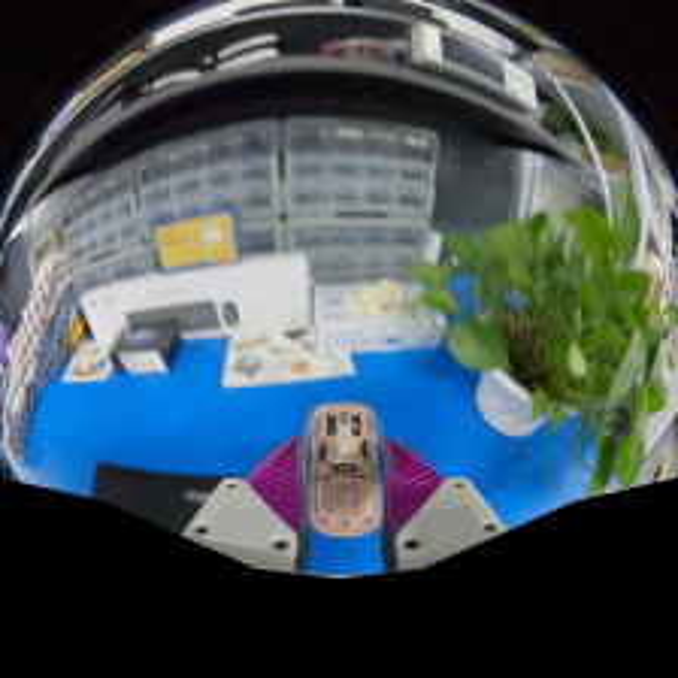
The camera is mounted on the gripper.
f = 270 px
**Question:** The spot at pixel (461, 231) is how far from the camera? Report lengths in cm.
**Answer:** 66.1

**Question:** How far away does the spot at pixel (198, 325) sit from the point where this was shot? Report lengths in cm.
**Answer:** 45.9

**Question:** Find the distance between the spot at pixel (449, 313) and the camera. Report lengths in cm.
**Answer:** 27.8

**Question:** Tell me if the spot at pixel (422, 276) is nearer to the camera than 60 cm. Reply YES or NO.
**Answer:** YES

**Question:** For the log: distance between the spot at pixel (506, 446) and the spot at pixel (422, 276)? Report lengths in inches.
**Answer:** 10.5

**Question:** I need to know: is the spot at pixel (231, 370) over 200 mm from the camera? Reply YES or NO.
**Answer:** YES

